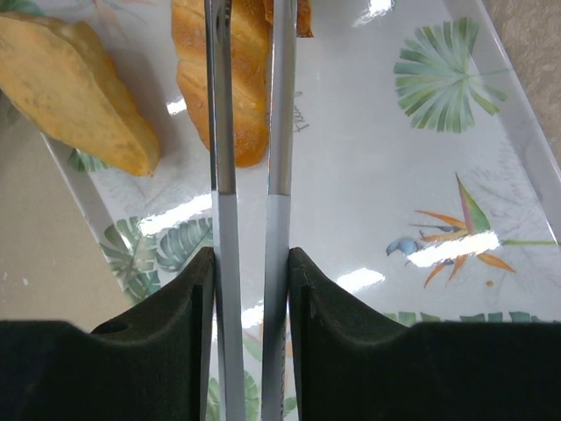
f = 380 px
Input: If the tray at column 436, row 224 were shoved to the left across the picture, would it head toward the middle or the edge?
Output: the middle
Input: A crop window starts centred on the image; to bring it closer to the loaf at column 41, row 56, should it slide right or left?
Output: left
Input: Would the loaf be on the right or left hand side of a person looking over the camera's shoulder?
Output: left
